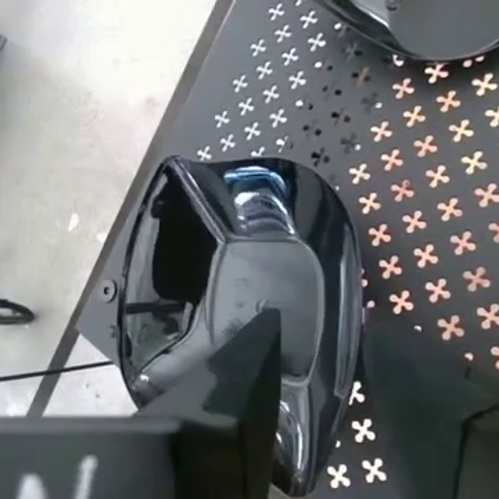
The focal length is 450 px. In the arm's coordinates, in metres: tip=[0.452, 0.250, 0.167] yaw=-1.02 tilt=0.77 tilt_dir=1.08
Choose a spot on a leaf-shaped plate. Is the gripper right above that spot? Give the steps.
Leaf-shaped plate: pixel (240, 298)
Where the gripper would land: (326, 333)
Error right in the picture ~ -0.020 m
Error up in the picture ~ 0.010 m
Picture right, in the arm's axes = (cos(yaw), sin(yaw)) = (cos(-1.02), sin(-1.02)) = (0.523, -0.852)
Picture up, in the arm's axes = (-sin(yaw), cos(yaw)) = (0.852, 0.523)
Move = error right * picture right + error up * picture up = -0.020 * (0.523, -0.852) + 0.010 * (0.852, 0.523) = (-0.002, 0.022) m
Goal = tip + move = (0.452, 0.250) + (-0.002, 0.022) = (0.450, 0.272) m
Length of the move = sqrt((-0.002)**2 + 0.022**2) = 0.022 m
Lined up (within 0.02 m)? 0.022 >= 0.02, so no
